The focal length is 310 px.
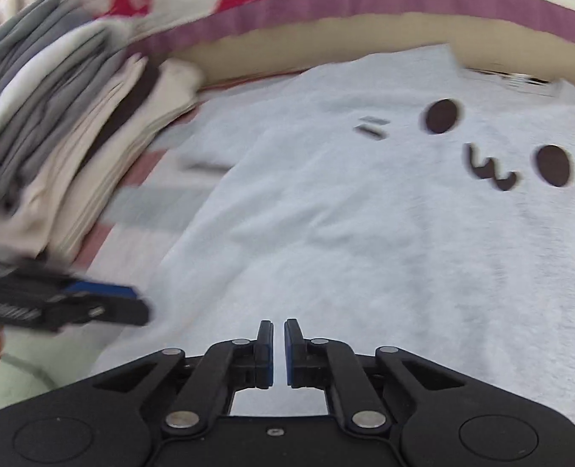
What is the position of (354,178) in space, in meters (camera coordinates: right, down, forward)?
(0.058, -0.048, 0.266)

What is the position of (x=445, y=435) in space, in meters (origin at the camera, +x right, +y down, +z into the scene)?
(0.031, 0.038, 0.046)

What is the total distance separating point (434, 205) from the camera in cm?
22.9

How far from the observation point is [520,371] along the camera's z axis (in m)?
0.141

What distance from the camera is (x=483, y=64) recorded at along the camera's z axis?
31.2 centimetres

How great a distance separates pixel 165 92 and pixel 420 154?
1.292 feet

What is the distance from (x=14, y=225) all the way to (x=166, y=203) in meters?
0.195

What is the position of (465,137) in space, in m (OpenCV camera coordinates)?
(0.163, -0.091, 0.250)

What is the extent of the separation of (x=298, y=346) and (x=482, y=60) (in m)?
0.420

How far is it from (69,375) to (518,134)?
0.502 m

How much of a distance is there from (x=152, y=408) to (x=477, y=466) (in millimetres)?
69

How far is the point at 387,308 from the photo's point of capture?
0.197m

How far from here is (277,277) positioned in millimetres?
237

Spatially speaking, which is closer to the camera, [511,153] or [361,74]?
[511,153]

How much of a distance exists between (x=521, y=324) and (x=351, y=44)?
39.1 centimetres

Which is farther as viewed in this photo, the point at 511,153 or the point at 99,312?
the point at 511,153

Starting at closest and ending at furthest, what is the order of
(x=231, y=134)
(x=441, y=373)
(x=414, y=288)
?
(x=441, y=373)
(x=414, y=288)
(x=231, y=134)

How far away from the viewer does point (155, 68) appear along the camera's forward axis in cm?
43.4

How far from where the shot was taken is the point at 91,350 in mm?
253

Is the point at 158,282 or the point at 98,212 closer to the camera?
the point at 158,282

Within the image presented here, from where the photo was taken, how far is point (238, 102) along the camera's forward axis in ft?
1.445

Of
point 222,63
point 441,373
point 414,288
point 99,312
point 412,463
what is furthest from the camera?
point 222,63

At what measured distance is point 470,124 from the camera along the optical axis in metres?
0.256
